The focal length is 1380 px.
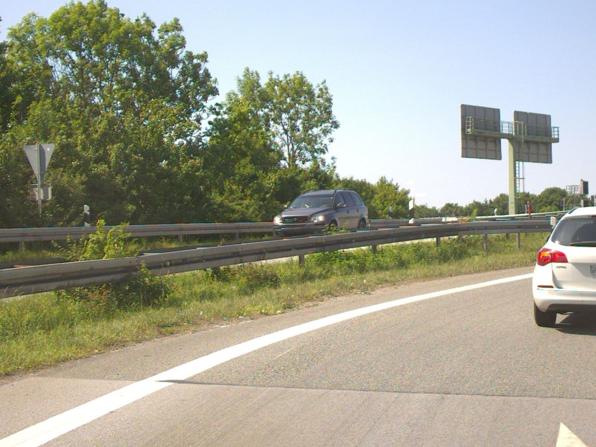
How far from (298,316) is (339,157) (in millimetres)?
43251

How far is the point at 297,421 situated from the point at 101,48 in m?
43.3

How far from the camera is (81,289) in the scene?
53.9ft

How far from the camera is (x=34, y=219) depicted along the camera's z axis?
120 feet

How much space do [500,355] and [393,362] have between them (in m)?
1.45

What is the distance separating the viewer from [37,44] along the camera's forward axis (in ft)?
174

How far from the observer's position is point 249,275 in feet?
72.4

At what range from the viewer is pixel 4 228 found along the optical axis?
32.6 metres

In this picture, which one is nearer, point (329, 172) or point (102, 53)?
point (102, 53)

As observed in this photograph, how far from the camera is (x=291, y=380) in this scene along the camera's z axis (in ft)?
38.3

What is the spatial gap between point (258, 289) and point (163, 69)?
35.0 metres

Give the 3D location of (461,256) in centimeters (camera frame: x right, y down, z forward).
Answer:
(373, 74, 3146)

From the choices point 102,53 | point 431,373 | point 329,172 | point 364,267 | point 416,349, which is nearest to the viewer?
point 431,373

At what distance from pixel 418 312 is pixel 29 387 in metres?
8.51

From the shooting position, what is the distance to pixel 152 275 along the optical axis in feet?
58.3

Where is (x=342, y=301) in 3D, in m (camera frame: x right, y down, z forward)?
(0.64, 1.13, 19.96)

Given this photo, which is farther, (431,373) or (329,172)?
(329,172)

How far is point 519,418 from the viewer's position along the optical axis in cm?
988

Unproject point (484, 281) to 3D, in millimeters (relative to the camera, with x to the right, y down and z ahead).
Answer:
(3378, 1039, 24902)

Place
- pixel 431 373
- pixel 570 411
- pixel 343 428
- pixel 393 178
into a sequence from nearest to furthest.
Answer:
pixel 343 428 < pixel 570 411 < pixel 431 373 < pixel 393 178

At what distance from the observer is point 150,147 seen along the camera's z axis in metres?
44.0

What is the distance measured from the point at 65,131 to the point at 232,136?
1601 centimetres

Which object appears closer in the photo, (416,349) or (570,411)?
(570,411)
